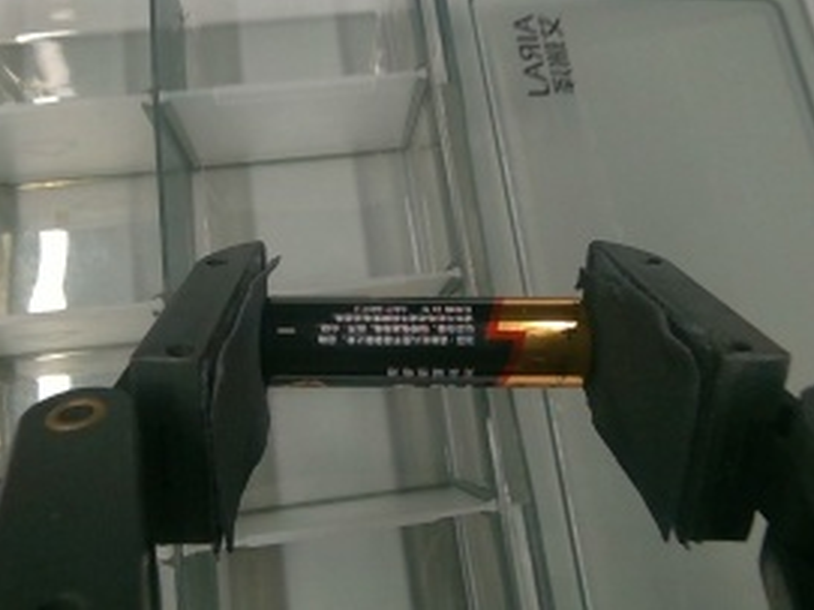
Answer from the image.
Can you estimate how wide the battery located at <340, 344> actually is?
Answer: About 1.0 cm.
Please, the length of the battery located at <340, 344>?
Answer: About 4.3 cm.
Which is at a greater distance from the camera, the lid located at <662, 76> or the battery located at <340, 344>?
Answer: The lid.
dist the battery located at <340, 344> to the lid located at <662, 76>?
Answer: About 16.7 cm.
